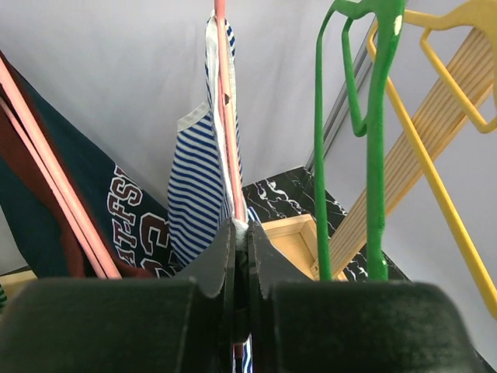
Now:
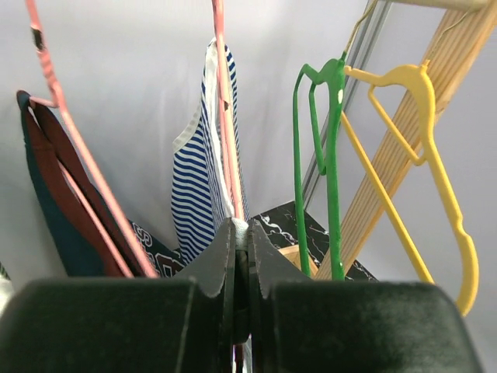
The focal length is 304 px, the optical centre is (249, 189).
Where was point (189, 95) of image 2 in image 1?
[191, 34]
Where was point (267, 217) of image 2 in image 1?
[273, 183]
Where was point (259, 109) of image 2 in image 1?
[273, 57]
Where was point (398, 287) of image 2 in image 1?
on the gripper
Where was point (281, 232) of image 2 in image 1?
[287, 200]
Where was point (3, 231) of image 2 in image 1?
out of view
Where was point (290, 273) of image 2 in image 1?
on the gripper
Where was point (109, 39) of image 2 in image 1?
out of view
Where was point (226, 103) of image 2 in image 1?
moved
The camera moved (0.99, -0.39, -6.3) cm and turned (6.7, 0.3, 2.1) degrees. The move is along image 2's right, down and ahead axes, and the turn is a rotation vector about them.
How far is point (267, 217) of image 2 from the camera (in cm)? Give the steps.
Match in image 1: (273, 183)
Lens distortion: small
Corrected for the turn = (273, 183) rotated by (-6.7, -0.3, -2.1) degrees = (272, 218)
Shift in x = 272 - 267 = 5 px, too small to triangulate
Depth by eye ~ 80.2 cm
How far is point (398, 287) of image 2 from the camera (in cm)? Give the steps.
Match in image 1: it moves with the camera, so can't triangulate
Depth by eye ~ 3.4 cm
